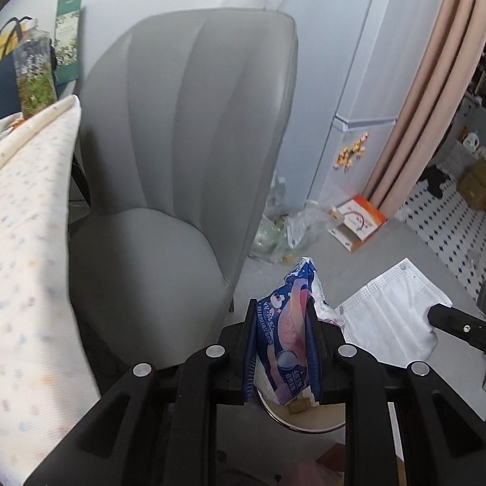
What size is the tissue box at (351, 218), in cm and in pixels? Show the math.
Actual size: about 21.3 cm
Edge pixels: (339, 206), (370, 237)
Size in pixels = sqrt((370 - 339)^2 + (237 - 206)^2) = 44 px
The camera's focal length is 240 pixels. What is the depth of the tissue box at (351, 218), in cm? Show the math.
Distance = focal length * actual size / size in pixels = 240 * 21.3 / 44 = 116.2 cm
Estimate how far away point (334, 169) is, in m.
0.879
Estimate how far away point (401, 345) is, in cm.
17.2
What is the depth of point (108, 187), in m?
0.457
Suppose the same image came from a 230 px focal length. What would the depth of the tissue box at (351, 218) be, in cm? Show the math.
Distance = focal length * actual size / size in pixels = 230 * 21.3 / 44 = 111.3 cm
